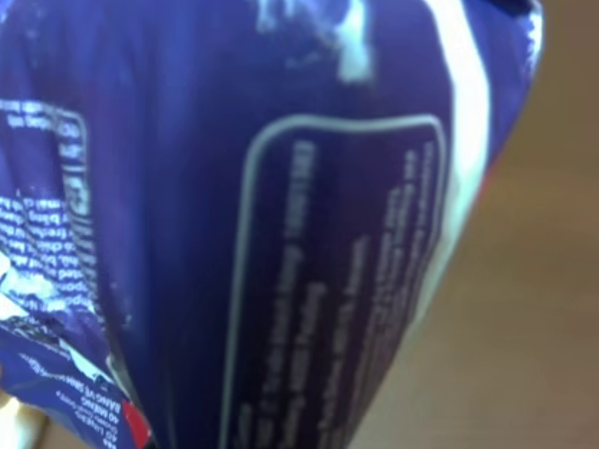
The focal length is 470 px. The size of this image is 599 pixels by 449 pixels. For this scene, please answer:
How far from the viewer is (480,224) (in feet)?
1.607

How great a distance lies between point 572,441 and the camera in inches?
16.06

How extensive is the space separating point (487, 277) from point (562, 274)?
0.070 m

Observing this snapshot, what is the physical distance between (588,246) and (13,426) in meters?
0.538

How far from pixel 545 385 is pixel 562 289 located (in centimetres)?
9.3

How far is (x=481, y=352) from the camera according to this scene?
0.434 metres

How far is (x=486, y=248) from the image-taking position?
478mm

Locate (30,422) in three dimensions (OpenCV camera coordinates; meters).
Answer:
(-0.226, 0.168, 0.370)

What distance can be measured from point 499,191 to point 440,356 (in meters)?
0.188

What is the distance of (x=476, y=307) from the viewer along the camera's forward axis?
0.451 meters

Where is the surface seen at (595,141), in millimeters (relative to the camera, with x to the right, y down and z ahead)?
(317, -91, 540)

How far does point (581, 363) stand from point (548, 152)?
0.725 feet

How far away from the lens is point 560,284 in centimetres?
46.7

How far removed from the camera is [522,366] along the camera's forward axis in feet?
1.416

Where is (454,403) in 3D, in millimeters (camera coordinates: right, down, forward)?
(129, 151, 414)

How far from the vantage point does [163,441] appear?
6.6 centimetres

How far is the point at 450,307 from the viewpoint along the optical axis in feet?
1.476
